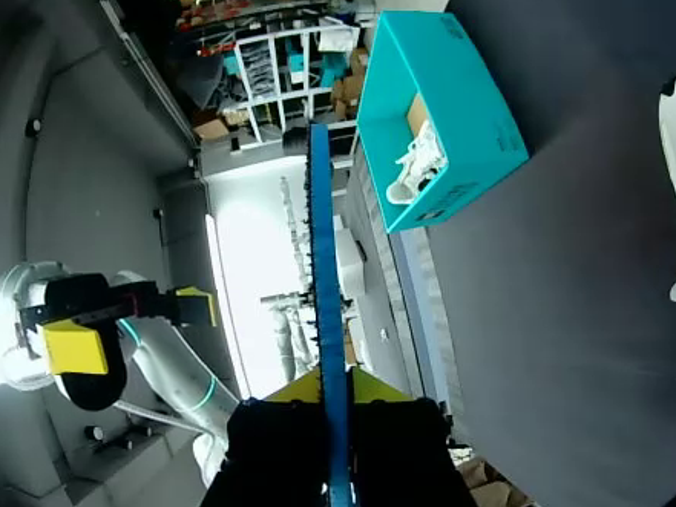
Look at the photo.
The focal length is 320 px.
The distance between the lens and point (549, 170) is 0.35 m.
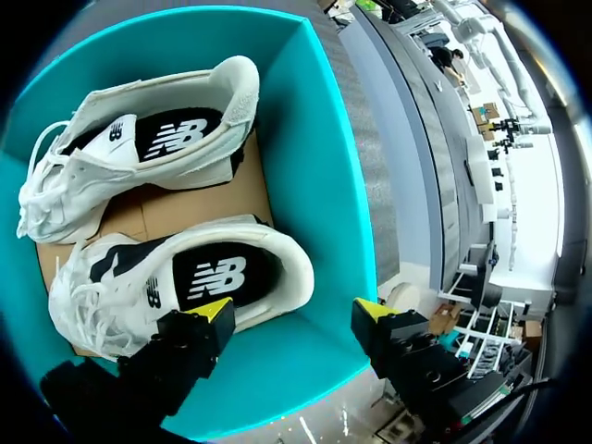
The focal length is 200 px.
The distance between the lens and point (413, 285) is 0.95 m.
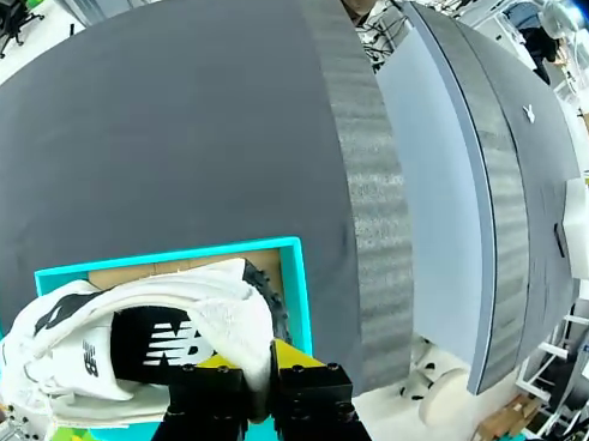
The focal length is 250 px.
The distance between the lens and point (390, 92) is 0.87 m.
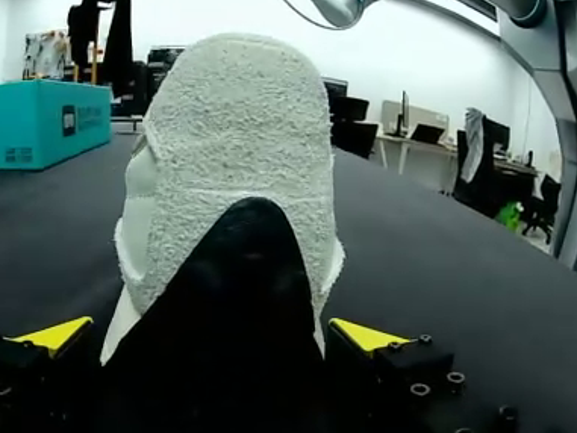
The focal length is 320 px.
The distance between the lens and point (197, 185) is 0.08 m.
